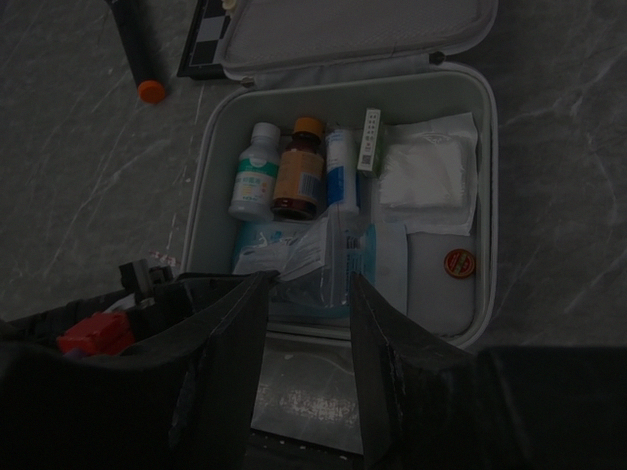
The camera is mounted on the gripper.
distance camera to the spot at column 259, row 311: 0.129 m
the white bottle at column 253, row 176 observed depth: 0.377 m
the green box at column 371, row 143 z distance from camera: 0.347 m
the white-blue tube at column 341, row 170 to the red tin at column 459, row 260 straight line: 0.133 m
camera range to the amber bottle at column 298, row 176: 0.362 m
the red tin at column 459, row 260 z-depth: 0.328 m
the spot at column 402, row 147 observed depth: 0.359 m
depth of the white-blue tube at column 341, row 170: 0.360 m
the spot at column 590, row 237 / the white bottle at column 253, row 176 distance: 0.302 m
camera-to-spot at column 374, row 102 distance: 0.351 m
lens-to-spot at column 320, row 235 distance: 0.338 m
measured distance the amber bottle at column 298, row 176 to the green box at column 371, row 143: 0.074 m
